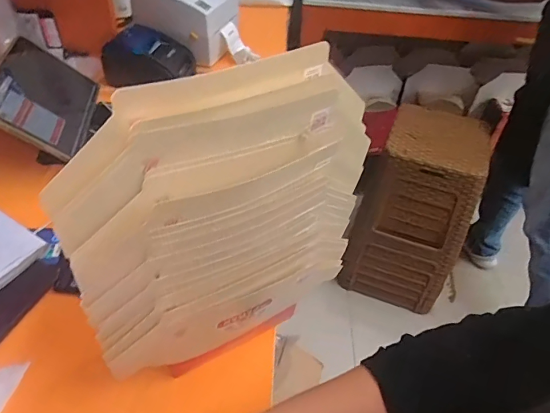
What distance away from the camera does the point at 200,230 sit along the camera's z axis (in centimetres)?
33.8

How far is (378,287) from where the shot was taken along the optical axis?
4.958 feet

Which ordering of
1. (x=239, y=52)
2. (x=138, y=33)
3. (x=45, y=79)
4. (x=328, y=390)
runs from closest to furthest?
(x=328, y=390) → (x=45, y=79) → (x=138, y=33) → (x=239, y=52)

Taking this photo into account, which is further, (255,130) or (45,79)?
(45,79)

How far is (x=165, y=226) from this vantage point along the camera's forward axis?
31.9cm

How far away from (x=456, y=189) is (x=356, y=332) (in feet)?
1.93

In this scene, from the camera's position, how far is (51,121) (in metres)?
0.76

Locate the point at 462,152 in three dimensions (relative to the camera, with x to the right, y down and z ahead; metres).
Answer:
(0.505, -0.146, 1.175)

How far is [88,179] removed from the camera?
300mm

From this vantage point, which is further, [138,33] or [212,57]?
[212,57]

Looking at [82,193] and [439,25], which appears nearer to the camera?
[82,193]

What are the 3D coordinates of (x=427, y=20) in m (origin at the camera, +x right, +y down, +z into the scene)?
(0.507, -0.620, 1.459)

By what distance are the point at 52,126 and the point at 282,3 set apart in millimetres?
858

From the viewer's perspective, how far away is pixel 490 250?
166.2 centimetres

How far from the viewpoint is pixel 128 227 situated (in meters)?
0.32

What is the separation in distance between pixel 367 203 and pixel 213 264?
3.301 feet

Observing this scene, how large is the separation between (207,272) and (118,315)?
0.284 feet

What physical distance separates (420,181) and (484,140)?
207mm

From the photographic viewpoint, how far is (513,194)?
1518 mm

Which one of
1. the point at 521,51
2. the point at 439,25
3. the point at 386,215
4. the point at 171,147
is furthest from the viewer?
the point at 521,51

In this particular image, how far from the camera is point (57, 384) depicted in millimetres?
554

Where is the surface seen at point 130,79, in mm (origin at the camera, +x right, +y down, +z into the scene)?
(-331, -292, 1004)

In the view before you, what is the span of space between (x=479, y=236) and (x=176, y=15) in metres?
1.32
